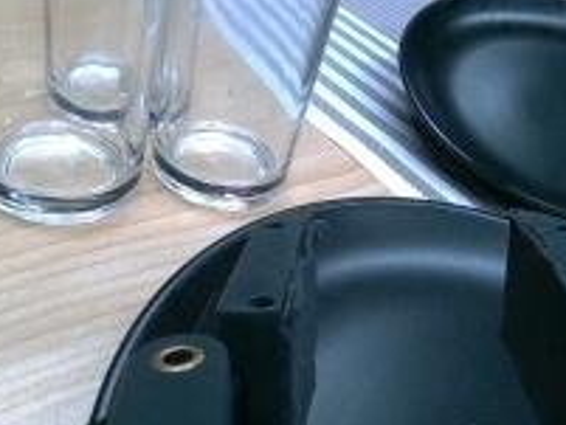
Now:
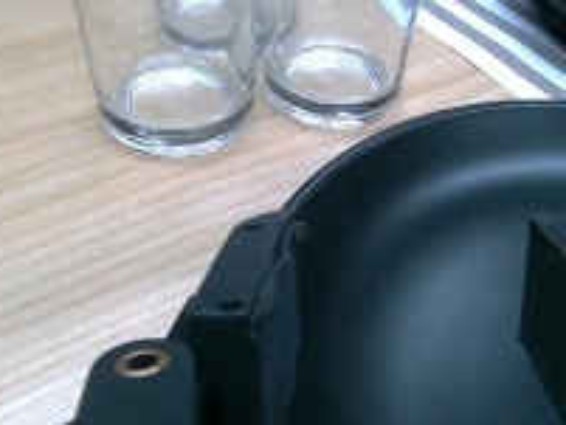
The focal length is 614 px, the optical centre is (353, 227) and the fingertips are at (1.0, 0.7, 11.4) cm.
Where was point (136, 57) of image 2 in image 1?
[20, 120]
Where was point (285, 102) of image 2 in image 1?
[172, 180]
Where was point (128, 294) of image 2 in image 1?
out of view
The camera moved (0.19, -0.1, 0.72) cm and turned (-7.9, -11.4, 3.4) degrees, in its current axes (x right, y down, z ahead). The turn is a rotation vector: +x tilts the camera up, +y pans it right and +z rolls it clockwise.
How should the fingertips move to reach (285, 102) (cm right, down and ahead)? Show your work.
Same point in image 1: (172, 180)
Lens distortion: small
Without the rotation = (172, 180) rotated by (7.9, 11.4, -3.4) degrees = (292, 104)
Parallax in x = 292 − 285 = 7 px, too small to triangulate
Depth by eye ≈ 24.0 cm
Right of the camera = (x − centre x) × depth / focal length = (285 − 353) × 24.0 / 614 = -2.7 cm
Down from the camera = (y − centre y) × depth / focal length = (102 − 227) × 24.0 / 614 = -4.9 cm
From the fingertips = (right, down, depth) − fingertips = (-2.7, -4.9, 24.0) − (1.0, 0.7, 11.4) = (-3.7, -5.6, 12.6) cm
Between the fingers? no
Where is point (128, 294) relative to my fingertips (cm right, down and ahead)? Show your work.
Same point in image 1: out of view, so can't triangulate
Depth by eye ≈ 17.8 cm
Right of the camera = (x − centre x) × depth / focal length = (128 − 353) × 17.8 / 614 = -6.5 cm
Down from the camera = (y − centre y) × depth / focal length = (294 − 227) × 17.8 / 614 = 1.9 cm
From the fingertips = (right, down, depth) − fingertips = (-6.5, 1.9, 17.8) − (1.0, 0.7, 11.4) = (-7.5, 1.2, 6.4) cm
Between the fingers? no
